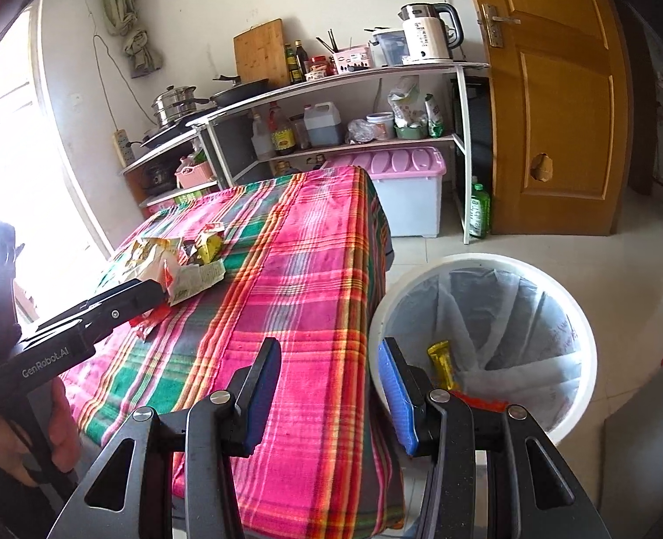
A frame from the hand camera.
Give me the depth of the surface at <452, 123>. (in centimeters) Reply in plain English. The z-distance from the camera to the surface at <452, 123> is 106.0 cm.
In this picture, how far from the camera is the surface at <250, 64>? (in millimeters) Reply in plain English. From where the picture was taken, the surface at <250, 64> is about 1054 mm away.
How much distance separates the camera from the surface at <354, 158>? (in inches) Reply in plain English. The range from the camera to the surface at <354, 158> is 46.4 in.
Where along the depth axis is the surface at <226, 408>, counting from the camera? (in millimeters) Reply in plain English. The camera is separated from the surface at <226, 408> by 68 mm.
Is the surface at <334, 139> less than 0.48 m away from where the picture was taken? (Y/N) N
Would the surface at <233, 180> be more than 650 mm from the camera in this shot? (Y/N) Y
